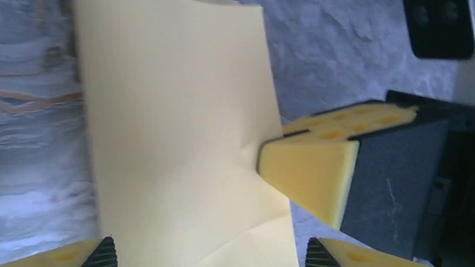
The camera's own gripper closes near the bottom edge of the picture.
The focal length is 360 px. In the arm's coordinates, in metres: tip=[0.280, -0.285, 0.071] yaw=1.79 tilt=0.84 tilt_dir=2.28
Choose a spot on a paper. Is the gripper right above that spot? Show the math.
Paper: pixel (182, 104)
Going straight down, the gripper lands at: (115, 212)
Error right in the picture ≈ 0.025 m
Error up in the picture ≈ 0.038 m
Picture right, in the arm's axes = (cos(yaw), sin(yaw)) = (cos(1.79), sin(1.79)) = (-0.217, 0.976)
Picture up, in the arm's axes = (-sin(yaw), cos(yaw)) = (-0.976, -0.217)
Move = error right × picture right + error up × picture up = 0.025 × (-0.217, 0.976) + 0.038 × (-0.976, -0.217) = (-0.043, 0.016) m
Target = tip + move = (0.280, -0.285) + (-0.043, 0.016) = (0.237, -0.269) m
Length of the move = √((-0.043)² + 0.016²) = 0.046 m
Lined up (within 0.02 m)? 0.046 ≥ 0.02, so no
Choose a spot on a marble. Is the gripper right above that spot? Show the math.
Marble: pixel (1, 191)
Going straight down, the gripper lands at: (115, 212)
Error right in the picture ≈ -0.034 m
Error up in the picture ≈ 0.013 m
Picture right, in the arm's axes = (cos(yaw), sin(yaw)) = (cos(1.79), sin(1.79)) = (-0.217, 0.976)
Picture up, in the arm's axes = (-sin(yaw), cos(yaw)) = (-0.976, -0.217)
Move = error right × picture right + error up × picture up = -0.034 × (-0.217, 0.976) + 0.013 × (-0.976, -0.217) = (-0.005, -0.036) m
Target = tip + move = (0.280, -0.285) + (-0.005, -0.036) = (0.275, -0.321) m
Length of the move = √((-0.005)² + (-0.036)²) = 0.036 m
Lined up (within 0.02 m)? 0.036 ≥ 0.02, so no
